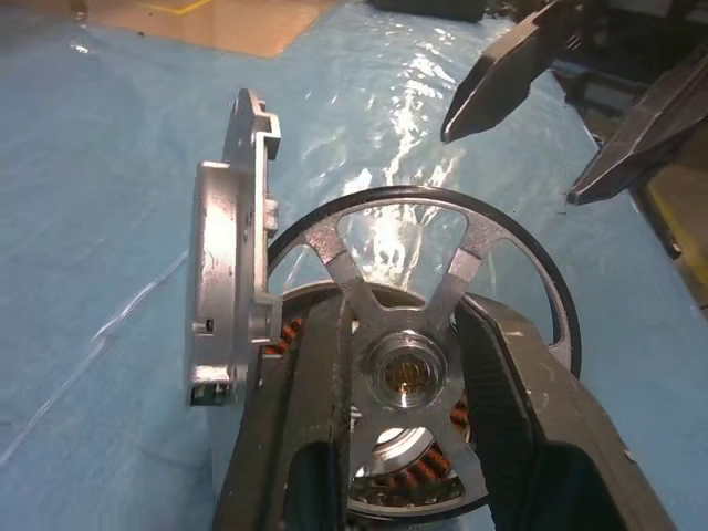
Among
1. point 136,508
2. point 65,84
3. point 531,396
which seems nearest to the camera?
point 531,396

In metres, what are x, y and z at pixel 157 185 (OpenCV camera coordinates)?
(-0.123, -0.051, 0.265)

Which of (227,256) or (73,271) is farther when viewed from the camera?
(73,271)

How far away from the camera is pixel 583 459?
2.23 inches

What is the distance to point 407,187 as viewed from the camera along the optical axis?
0.096 metres

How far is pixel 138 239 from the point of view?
0.227 m

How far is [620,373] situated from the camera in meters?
0.197

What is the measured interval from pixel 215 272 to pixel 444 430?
62 mm

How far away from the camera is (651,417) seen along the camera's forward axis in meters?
0.181

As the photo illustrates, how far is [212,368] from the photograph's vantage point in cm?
9.0

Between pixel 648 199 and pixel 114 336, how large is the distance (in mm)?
379

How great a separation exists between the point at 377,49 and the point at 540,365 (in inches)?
21.59

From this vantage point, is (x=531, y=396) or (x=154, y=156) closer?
(x=531, y=396)

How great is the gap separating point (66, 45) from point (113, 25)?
7.9cm

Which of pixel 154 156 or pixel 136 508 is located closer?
pixel 136 508

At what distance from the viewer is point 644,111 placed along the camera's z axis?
11.2cm

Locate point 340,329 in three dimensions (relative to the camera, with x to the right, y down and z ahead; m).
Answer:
(-0.003, 0.011, 0.078)

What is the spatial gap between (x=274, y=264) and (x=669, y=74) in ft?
0.388

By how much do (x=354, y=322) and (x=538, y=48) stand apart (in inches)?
4.74

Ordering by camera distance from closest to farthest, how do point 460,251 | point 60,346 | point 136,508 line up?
point 460,251 → point 136,508 → point 60,346

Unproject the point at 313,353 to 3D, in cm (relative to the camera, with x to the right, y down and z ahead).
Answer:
(-0.7, 1.4, 7.2)

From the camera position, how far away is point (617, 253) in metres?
0.277

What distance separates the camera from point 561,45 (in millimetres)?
157
